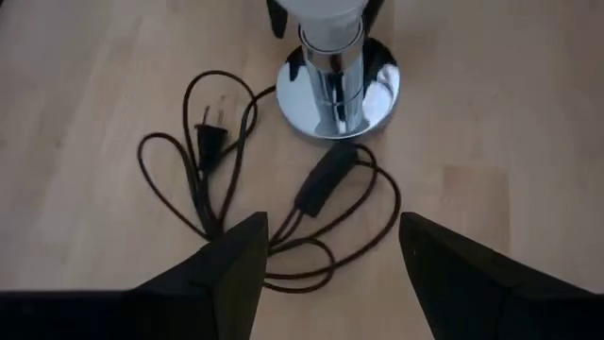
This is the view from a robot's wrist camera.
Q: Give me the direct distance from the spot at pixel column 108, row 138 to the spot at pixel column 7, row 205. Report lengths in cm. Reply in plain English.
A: Roughly 11.7 cm in a straight line.
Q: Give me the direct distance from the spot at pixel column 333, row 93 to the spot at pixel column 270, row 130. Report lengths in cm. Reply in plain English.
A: Roughly 7.6 cm in a straight line.
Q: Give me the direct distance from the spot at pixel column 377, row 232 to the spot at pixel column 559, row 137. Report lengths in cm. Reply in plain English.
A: Roughly 15.2 cm in a straight line.
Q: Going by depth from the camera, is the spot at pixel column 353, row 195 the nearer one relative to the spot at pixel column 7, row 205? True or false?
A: true
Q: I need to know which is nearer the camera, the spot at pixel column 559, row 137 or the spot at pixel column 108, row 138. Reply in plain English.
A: The spot at pixel column 559, row 137, by the look of it.
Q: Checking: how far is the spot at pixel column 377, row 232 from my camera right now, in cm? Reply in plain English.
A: It's 23.0 cm away.
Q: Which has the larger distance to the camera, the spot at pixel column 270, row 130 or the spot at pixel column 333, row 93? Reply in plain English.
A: The spot at pixel column 270, row 130 is further away.
